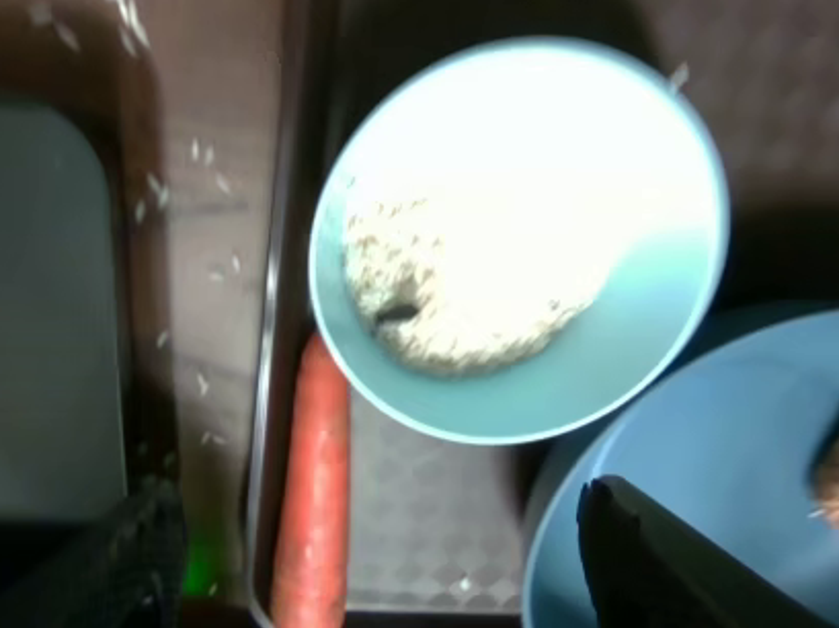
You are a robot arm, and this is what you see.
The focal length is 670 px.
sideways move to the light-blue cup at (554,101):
Right by 2.0 in.
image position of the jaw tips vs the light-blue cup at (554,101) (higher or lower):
Lower.
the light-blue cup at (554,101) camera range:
7.7 in.
